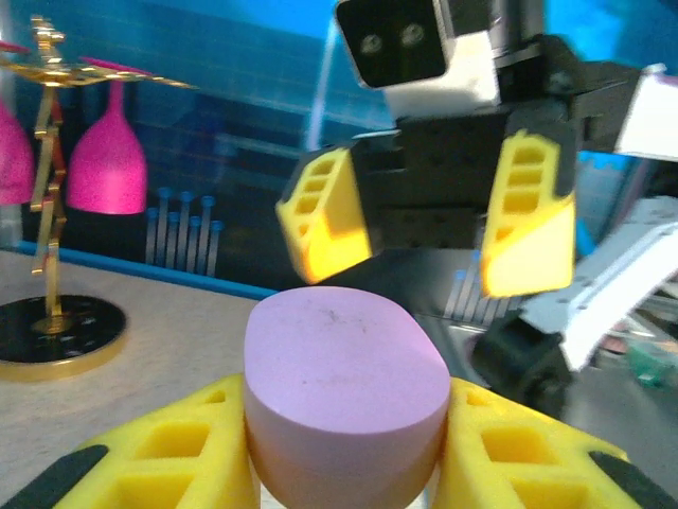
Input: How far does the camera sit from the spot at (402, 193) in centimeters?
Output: About 21.3 centimeters.
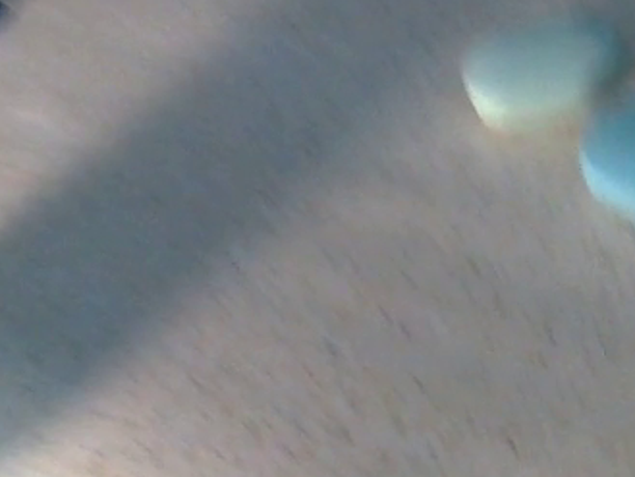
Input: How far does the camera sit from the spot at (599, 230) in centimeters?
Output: About 31.6 centimeters.
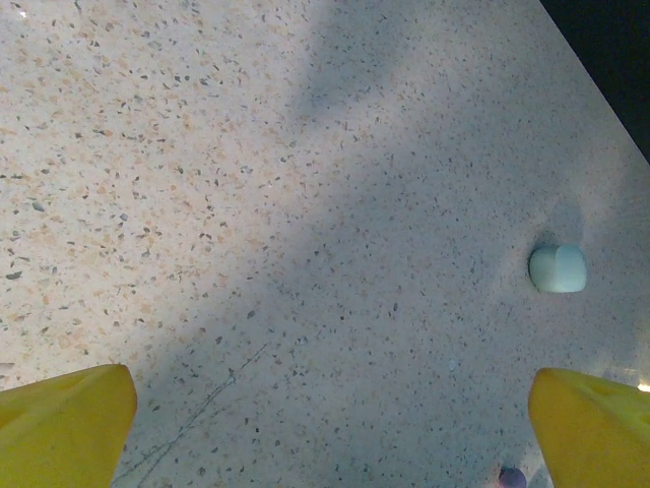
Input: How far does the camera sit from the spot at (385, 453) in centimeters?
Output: About 22.1 centimeters.
